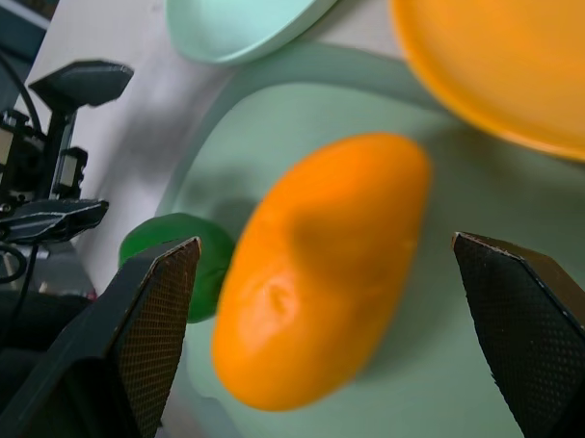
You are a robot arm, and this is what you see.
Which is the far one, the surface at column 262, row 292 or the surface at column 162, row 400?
surface at column 262, row 292
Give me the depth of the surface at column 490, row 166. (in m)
0.133
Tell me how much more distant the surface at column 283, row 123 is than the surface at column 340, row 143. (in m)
0.067
